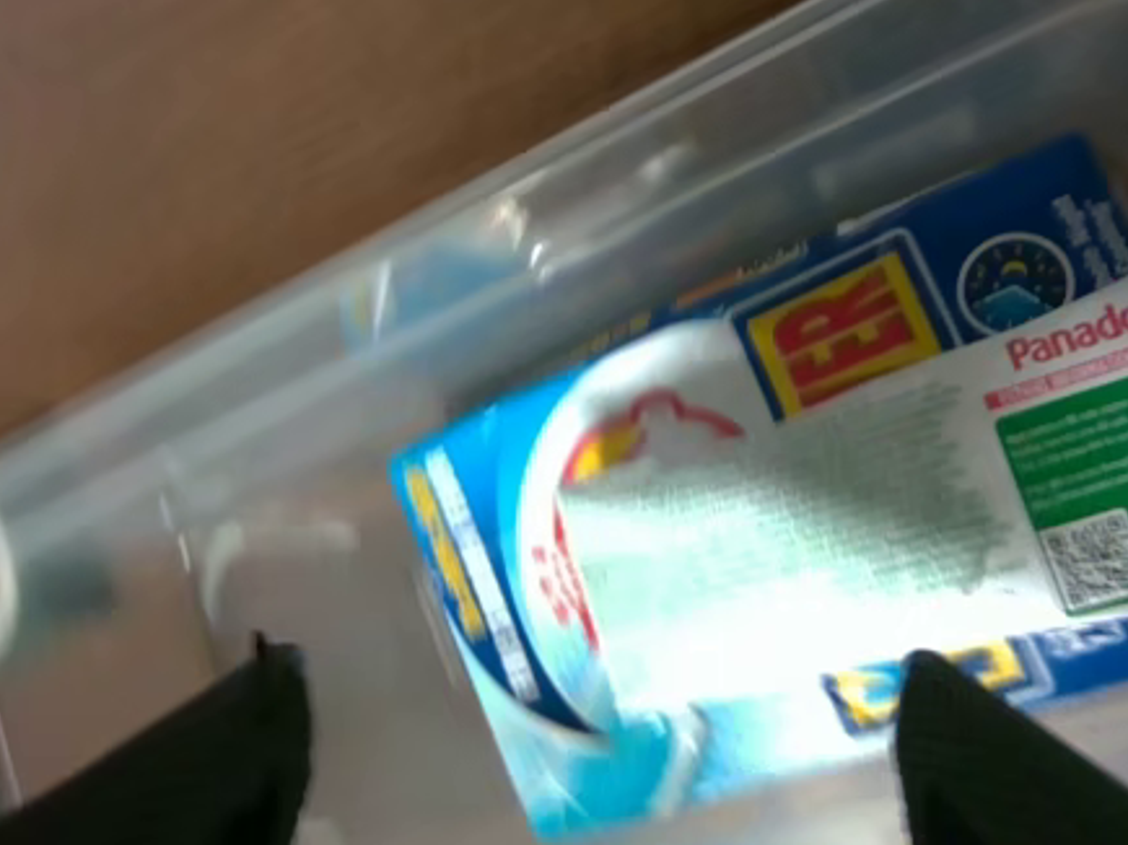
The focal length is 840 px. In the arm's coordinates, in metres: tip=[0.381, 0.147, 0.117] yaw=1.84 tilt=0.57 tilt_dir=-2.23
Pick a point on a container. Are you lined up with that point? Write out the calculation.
Container: pixel (185, 517)
Where the gripper would land: (737, 595)
Offset right in the picture ≈ -0.203 m
Offset up in the picture ≈ 0.000 m
Picture right, in the arm's axes = (cos(yaw), sin(yaw)) = (cos(1.84), sin(1.84)) = (-0.266, 0.964)
Picture up, in the arm's axes = (-sin(yaw), cos(yaw)) = (-0.964, -0.266)
Move = offset right × picture right + offset up × picture up = -0.203 × (-0.266, 0.964) + 0.000 × (-0.964, -0.266) = (0.054, -0.196) m
Goal = tip + move = (0.381, 0.147) + (0.054, -0.196) = (0.435, -0.049) m
Length of the move = √(0.054² + (-0.196)²) = 0.203 m
Lined up (within 0.02 m)? 0.203 ≥ 0.02, so no
